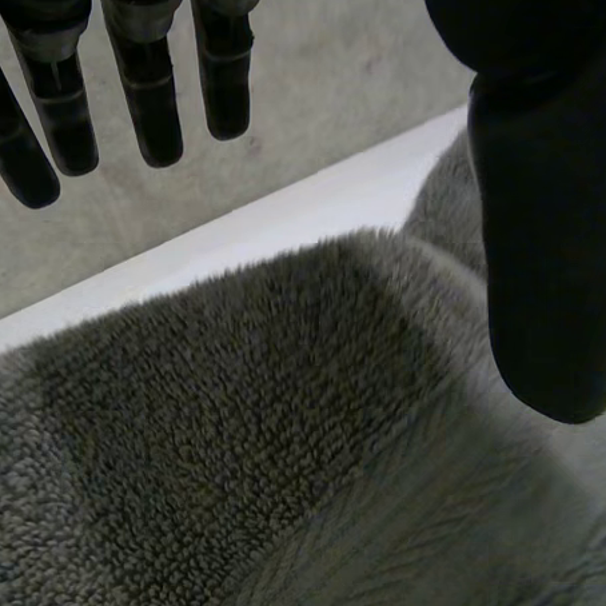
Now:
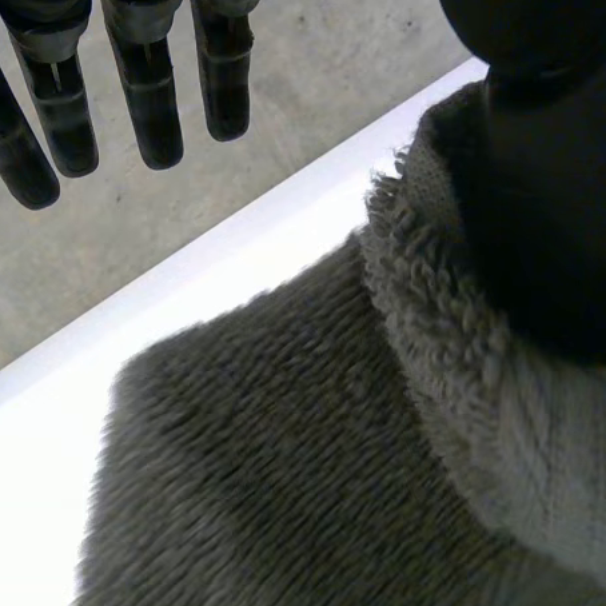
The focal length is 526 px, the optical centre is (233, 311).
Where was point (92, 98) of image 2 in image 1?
out of view
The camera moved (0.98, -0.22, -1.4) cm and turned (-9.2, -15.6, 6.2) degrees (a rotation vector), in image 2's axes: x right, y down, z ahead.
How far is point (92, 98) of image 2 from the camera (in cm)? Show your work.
In image 1: out of view, so can't triangulate
Depth ≈ 62.3 cm
